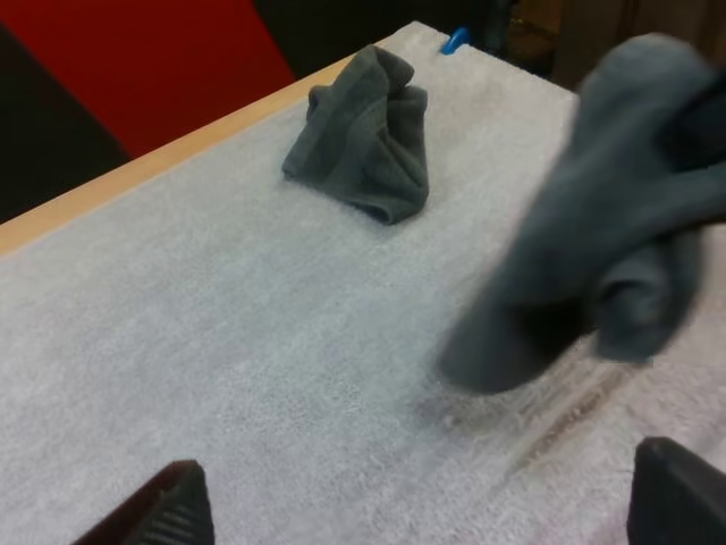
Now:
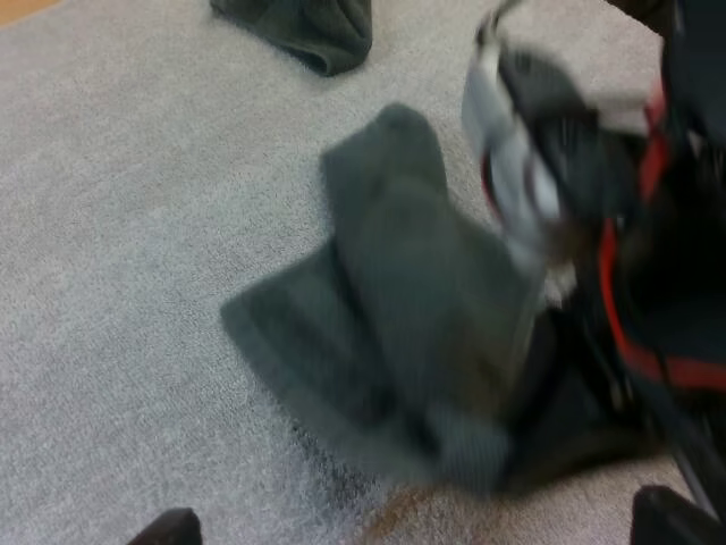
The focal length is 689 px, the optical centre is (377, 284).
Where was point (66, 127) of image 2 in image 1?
[159, 293]
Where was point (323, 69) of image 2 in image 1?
[386, 219]
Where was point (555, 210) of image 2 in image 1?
moved
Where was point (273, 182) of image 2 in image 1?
[346, 328]
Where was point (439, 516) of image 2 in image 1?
out of view
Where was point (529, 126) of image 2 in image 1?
moved
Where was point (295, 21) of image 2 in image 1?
[358, 177]
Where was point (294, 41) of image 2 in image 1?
[358, 196]
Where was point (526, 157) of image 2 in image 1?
moved
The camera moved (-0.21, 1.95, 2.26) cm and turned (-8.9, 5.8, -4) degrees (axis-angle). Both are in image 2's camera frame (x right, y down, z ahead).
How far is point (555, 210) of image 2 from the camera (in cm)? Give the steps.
In image 1: it moved, so can't triangulate
Depth ≈ 17.8 cm
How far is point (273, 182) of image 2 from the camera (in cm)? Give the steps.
In image 1: (346, 328)
Lens distortion: small
Without the rotation = (346, 328) rotated by (8.9, -5.8, 4) degrees = (276, 216)
Disparity in y = 216 − 182 = 34 px
Pixels from centre = 216 − 284 = -68 px
Depth = (focal length × move down − pixels from centre × move ahead) / disparity = (689 × 1.95 − (-68) × 2.26) / 34 = (1343.55 − (-153.68)) / 34 = 1497.23 / 34 = 44.0 cm
